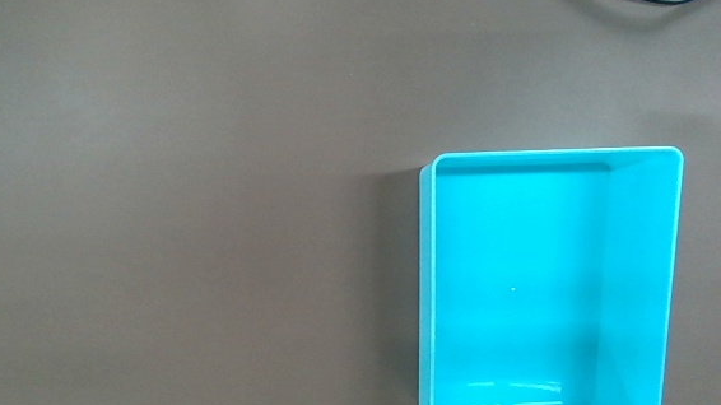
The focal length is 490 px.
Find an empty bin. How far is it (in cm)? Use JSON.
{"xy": [424, 294], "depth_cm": 55.6}
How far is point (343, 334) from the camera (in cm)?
59.6
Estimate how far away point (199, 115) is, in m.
0.553
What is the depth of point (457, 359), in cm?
60.2
